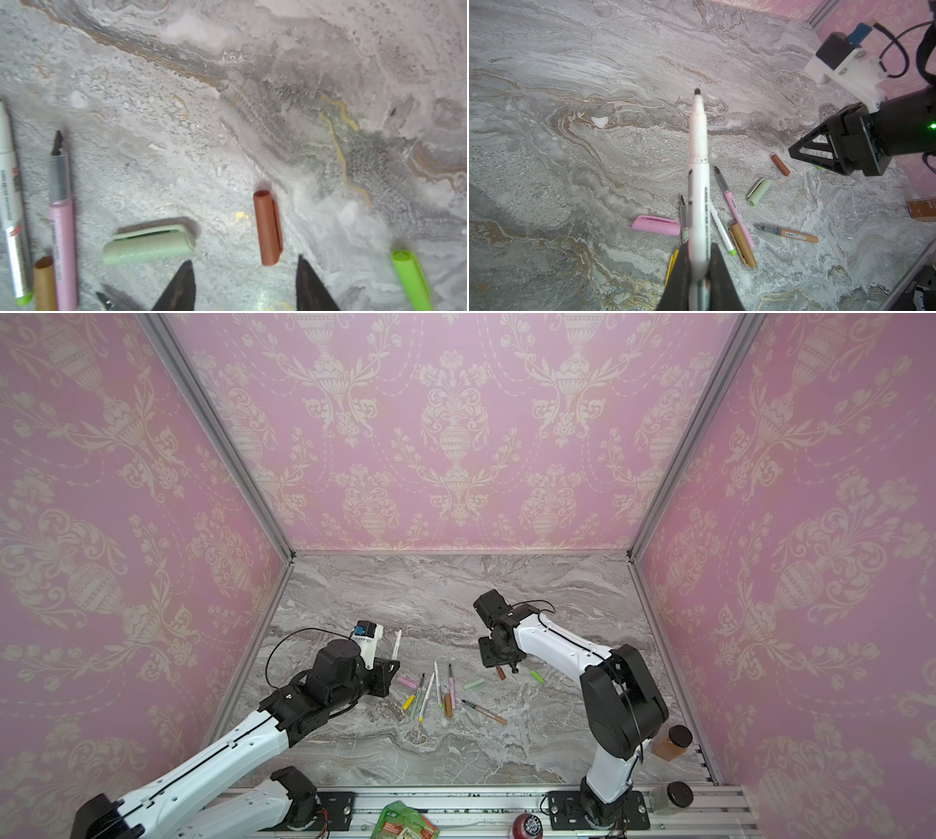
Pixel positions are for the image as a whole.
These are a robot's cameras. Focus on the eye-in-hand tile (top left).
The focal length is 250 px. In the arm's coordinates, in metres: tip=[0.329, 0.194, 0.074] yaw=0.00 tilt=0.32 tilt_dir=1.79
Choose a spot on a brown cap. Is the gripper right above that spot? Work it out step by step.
Brown cap: at (267, 228)
Spot straight below the gripper: (248, 204)
Error right in the image ≈ 0.012 m
Error up in the image ≈ -0.009 m
Image right, in the arm's axes = (cos(yaw), sin(yaw)) = (cos(0.00), sin(0.00)) = (1.000, 0.000)
Image up, in the arm's axes = (-sin(yaw), cos(yaw)) = (0.000, 1.000)
Move = error right × image right + error up × image up = 0.012 × (1.000, 0.000) + (-0.009) × (0.000, 1.000) = (0.012, -0.009) m
New position = tip + move = (0.329, 0.194) + (0.012, -0.009) = (0.341, 0.185) m
Distance to move = √(0.012² + (-0.009)²) = 0.015 m
Lined up (within 0.02 m)? 0.015 < 0.02, so yes
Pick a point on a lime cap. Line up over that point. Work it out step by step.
Lime cap: at (412, 282)
Spot straight below the gripper: (248, 204)
Error right in the image ≈ 0.099 m
Error up in the image ≈ -0.041 m
Image right, in the arm's axes = (cos(yaw), sin(yaw)) = (cos(0.00), sin(0.00)) = (1.000, 0.000)
Image up, in the arm's axes = (-sin(yaw), cos(yaw)) = (0.000, 1.000)
Move = error right × image right + error up × image up = 0.099 × (1.000, 0.000) + (-0.041) × (0.000, 1.000) = (0.099, -0.041) m
New position = tip + move = (0.329, 0.194) + (0.099, -0.041) = (0.428, 0.153) m
Distance to move = √(0.099² + (-0.041)²) = 0.107 m
Lined up already (within 0.02 m)? 0.107 ≥ 0.02, so no
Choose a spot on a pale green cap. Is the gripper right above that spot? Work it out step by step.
Pale green cap: at (148, 244)
Spot straight below the gripper: (248, 204)
Error right in the image ≈ -0.062 m
Error up in the image ≈ -0.023 m
Image right, in the arm's axes = (cos(yaw), sin(yaw)) = (cos(0.00), sin(0.00)) = (1.000, 0.000)
Image up, in the arm's axes = (-sin(yaw), cos(yaw)) = (0.000, 1.000)
Move = error right × image right + error up × image up = -0.062 × (1.000, 0.000) + (-0.023) × (0.000, 1.000) = (-0.062, -0.023) m
New position = tip + move = (0.329, 0.194) + (-0.062, -0.023) = (0.267, 0.171) m
Distance to move = √((-0.062)² + (-0.023)²) = 0.066 m
Lined up (within 0.02 m)? 0.066 ≥ 0.02, so no
